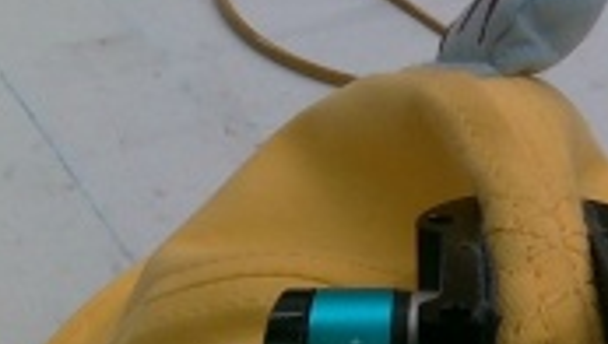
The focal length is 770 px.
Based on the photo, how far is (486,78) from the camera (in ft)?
0.445

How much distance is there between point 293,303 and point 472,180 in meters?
0.039

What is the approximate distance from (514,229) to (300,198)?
0.246ft

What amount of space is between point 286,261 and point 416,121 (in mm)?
36

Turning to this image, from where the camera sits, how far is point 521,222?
0.094 metres

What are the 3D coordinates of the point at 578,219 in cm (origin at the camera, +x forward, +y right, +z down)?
(10.0, 3.8, 0.6)

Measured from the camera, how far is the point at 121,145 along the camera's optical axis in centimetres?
28.0

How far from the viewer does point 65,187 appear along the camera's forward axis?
26.4cm

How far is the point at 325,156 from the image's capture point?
0.537 ft

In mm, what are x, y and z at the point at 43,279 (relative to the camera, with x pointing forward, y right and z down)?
(235, -73, 31)

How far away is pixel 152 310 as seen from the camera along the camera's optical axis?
0.146 metres

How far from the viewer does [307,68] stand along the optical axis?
31.7 cm

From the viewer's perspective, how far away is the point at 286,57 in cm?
32.0

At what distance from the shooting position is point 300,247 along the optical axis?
15.2 centimetres

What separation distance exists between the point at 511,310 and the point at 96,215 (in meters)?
0.191

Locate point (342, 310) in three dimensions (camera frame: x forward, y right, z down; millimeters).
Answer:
(85, 4, 15)

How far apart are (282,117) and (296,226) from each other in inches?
5.59
